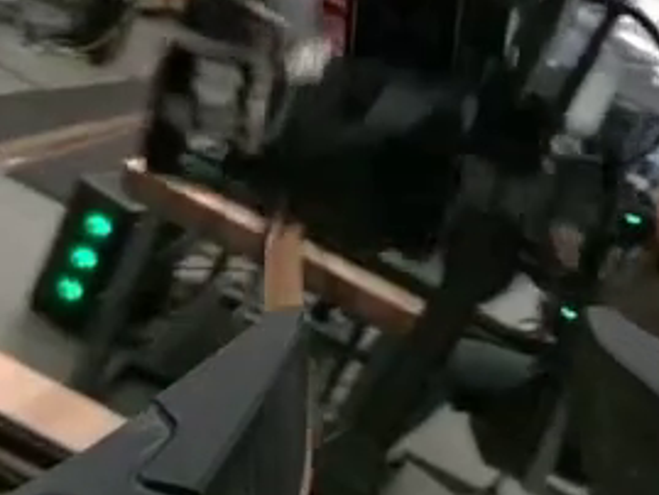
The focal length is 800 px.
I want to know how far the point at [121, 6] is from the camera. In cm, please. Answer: 539.4 cm
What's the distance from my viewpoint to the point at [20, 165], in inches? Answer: 139.2 in
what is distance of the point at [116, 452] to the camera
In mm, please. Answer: 68 mm
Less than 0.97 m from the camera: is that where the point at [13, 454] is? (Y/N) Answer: Y
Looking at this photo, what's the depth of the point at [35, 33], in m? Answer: 5.318 m
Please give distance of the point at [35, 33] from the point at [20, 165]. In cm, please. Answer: 216.0 cm
